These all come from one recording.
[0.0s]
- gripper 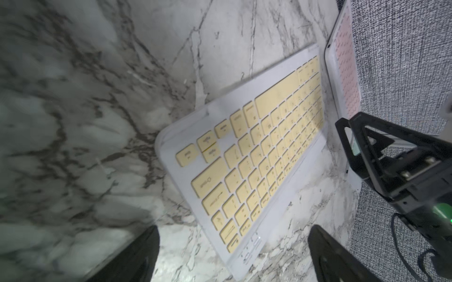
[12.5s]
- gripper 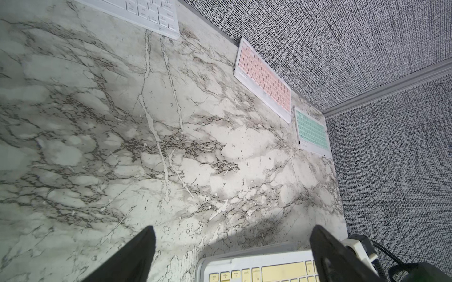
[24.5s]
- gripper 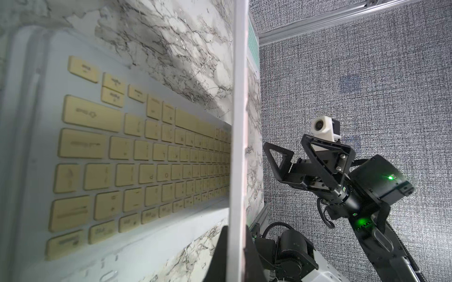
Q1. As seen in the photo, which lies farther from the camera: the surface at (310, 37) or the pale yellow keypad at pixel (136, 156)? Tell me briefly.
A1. Probably the surface at (310, 37).

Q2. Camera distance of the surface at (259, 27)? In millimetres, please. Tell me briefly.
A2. Its depth is about 721 mm.

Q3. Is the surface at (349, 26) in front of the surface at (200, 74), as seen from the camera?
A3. No.

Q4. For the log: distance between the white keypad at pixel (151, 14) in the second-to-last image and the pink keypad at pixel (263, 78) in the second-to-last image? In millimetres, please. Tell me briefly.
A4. It's about 313 mm.

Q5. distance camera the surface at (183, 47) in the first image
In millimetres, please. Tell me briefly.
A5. 95 mm or so.

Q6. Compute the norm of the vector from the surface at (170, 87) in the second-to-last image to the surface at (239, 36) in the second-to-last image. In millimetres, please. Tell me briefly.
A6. They're about 302 mm apart.

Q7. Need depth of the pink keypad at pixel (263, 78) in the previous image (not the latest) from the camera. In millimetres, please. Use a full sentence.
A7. The camera is 479 mm from the pink keypad at pixel (263, 78) in the previous image (not the latest).

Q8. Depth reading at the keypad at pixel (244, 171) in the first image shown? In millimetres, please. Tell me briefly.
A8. Approximately 142 mm.

